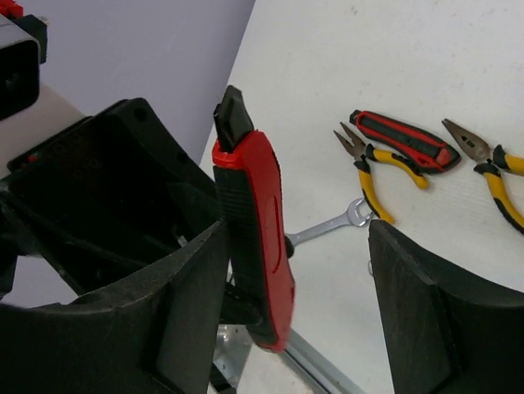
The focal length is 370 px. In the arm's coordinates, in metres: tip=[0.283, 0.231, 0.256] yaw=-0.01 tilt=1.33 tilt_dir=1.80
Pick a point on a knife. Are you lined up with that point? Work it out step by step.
Knife: pixel (254, 226)
Going straight down, the gripper lands at: (509, 277)
Error right in the image ≈ -0.013 m
Error up in the image ≈ 0.002 m
Image right, in the arm's axes = (cos(yaw), sin(yaw)) = (cos(-0.01), sin(-0.01)) = (1.000, -0.010)
Image up, in the arm's axes = (-sin(yaw), cos(yaw)) = (0.010, 1.000)
Move = error right × image right + error up × image up = -0.013 × (1.000, -0.010) + 0.002 × (0.010, 1.000) = (-0.013, 0.002) m
Target = tip + move = (0.283, 0.231) + (-0.013, 0.002) = (0.270, 0.233) m
Distance to move = √((-0.013)² + 0.002²) = 0.013 m
Lined up (within 0.02 m)? 0.013 < 0.02, so yes
